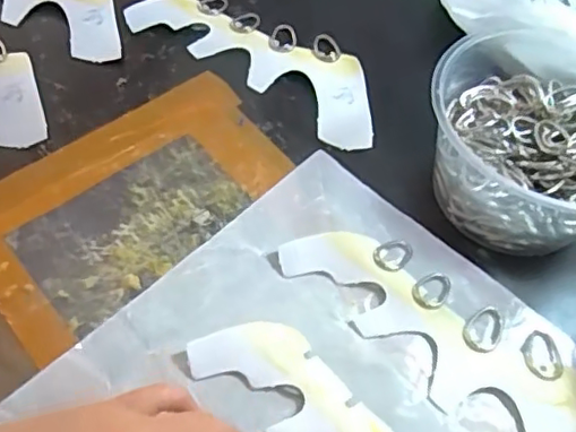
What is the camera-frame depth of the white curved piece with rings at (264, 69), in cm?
52.1
